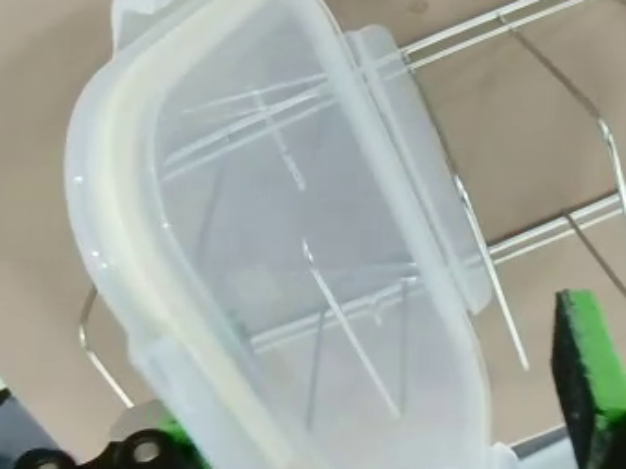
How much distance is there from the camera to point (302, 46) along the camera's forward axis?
0.23m

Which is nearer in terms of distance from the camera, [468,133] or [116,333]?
[468,133]

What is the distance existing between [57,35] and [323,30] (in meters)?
0.10

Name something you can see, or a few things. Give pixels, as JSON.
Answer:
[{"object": "clear plastic clip-on lid", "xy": [286, 282]}]

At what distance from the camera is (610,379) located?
0.11 m

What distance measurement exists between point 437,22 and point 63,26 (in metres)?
0.14

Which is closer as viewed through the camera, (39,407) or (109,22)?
(109,22)

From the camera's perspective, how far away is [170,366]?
10.0cm

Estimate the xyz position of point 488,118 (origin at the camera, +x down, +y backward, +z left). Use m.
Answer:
(-0.043, -0.238, -0.064)

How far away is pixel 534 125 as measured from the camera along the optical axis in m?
0.24

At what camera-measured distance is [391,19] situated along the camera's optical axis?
0.23m

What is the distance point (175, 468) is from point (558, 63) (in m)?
0.20

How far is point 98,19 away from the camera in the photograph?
0.773ft

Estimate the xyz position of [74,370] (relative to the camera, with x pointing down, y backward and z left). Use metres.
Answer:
(0.066, -0.306, 0.116)

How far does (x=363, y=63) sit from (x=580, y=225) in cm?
10.8

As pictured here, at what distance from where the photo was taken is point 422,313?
0.891 feet

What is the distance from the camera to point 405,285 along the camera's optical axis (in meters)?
0.27

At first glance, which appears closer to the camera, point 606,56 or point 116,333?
point 606,56
